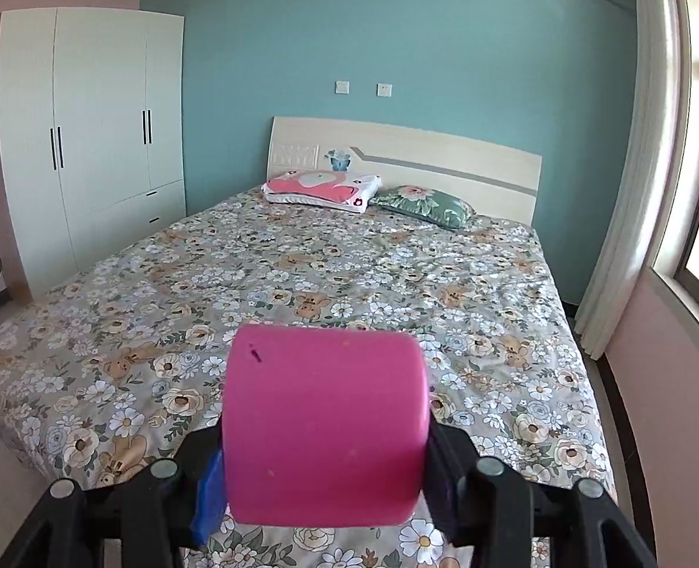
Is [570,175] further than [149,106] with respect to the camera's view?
No

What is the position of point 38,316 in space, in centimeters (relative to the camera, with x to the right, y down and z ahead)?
(-101.1, 8.3, 84.4)

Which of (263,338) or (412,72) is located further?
(412,72)

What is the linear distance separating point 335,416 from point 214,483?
35mm

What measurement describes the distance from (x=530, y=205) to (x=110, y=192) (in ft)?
9.055

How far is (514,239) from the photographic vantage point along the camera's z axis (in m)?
1.803

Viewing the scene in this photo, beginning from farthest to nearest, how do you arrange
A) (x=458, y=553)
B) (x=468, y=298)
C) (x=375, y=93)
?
(x=375, y=93)
(x=468, y=298)
(x=458, y=553)

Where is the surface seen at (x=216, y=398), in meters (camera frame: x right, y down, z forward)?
(-0.278, 0.239, 0.689)

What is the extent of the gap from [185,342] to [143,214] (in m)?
2.071

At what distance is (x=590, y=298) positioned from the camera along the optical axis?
1.842 meters

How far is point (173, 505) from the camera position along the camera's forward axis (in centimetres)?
6.1

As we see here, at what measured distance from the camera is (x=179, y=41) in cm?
215.4

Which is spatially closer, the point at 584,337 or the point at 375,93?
the point at 584,337

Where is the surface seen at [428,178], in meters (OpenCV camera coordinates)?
(0.491, -0.653, 2.119)

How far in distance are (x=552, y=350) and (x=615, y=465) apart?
88.1 centimetres

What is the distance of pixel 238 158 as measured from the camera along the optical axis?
8.336ft

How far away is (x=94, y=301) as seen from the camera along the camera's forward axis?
96.0 centimetres

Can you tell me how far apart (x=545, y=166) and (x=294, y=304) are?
181.0cm

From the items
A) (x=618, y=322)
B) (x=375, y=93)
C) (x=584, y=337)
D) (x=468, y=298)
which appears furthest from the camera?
(x=375, y=93)

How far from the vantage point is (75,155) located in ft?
5.464

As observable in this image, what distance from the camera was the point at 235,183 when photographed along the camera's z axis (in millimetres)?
2631

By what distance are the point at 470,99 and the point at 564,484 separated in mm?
2062

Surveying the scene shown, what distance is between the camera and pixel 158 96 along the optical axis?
2.185m
